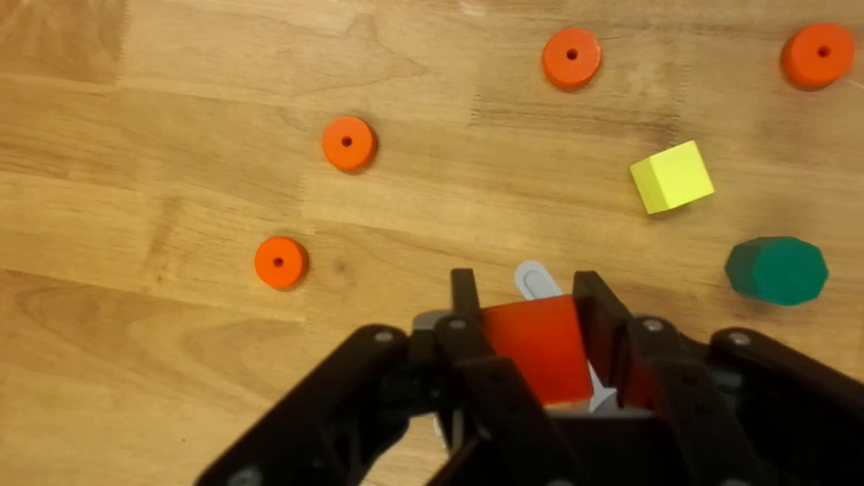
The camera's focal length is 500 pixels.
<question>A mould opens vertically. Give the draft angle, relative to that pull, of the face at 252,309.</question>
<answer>90 deg</answer>
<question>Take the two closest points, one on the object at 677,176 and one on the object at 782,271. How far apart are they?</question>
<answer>0.04 m</answer>
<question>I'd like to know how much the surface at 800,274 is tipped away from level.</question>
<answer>4 deg</answer>
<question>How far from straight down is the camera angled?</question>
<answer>8 deg</answer>
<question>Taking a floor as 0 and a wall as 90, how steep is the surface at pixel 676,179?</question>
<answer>0 deg</answer>
